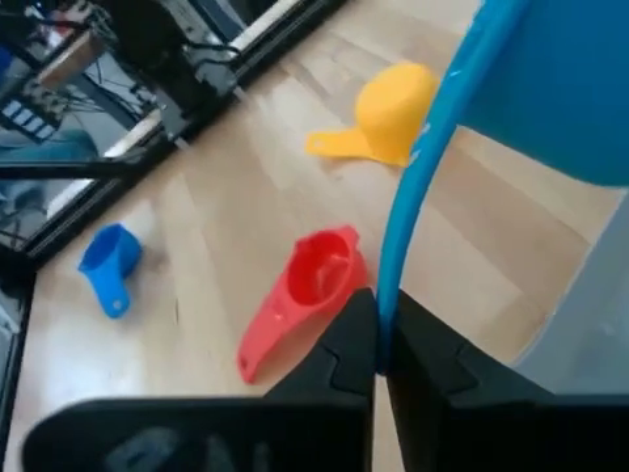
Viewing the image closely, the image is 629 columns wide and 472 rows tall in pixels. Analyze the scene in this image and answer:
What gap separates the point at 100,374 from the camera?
1.415ft

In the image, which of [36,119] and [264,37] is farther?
[36,119]

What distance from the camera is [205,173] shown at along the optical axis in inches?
21.22

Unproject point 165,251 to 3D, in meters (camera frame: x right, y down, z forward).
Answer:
(-0.165, 0.017, 0.490)

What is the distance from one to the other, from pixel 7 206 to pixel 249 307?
2.439 metres

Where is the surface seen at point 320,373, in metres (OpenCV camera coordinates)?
(0.001, 0.020, 0.063)

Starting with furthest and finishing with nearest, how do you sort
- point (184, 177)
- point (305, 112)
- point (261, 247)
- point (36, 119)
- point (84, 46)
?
point (36, 119)
point (84, 46)
point (184, 177)
point (305, 112)
point (261, 247)

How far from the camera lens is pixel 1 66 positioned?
179.9cm

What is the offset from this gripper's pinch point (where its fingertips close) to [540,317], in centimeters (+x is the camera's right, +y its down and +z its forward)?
(10.9, 2.8, 12.2)

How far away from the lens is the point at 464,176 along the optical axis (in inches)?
12.36

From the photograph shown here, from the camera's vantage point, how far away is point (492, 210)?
0.285 meters

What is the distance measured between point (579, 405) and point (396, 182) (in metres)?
0.323

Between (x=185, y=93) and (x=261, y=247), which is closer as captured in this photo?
(x=261, y=247)

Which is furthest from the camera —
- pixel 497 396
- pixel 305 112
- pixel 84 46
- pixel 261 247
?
pixel 84 46

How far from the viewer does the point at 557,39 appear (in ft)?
0.263

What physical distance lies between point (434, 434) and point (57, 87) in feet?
6.669

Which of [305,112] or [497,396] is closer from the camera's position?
[497,396]

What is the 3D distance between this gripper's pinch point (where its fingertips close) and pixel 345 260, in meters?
0.206

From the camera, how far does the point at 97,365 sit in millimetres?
444

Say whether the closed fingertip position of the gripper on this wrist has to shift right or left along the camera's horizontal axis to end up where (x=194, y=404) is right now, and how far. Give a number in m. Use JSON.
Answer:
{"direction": "left", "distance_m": 0.028}

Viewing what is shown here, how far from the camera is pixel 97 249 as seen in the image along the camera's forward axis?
513 mm

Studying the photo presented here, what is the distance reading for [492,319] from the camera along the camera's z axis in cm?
24.5

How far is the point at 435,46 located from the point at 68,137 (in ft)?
6.274

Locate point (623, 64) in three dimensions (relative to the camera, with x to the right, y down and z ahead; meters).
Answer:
(0.066, -0.037, 0.086)

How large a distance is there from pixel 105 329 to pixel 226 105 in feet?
1.088

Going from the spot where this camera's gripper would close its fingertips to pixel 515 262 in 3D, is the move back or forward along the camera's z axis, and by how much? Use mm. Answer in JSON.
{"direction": "forward", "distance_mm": 147}

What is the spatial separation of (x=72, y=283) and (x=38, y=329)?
6.6cm
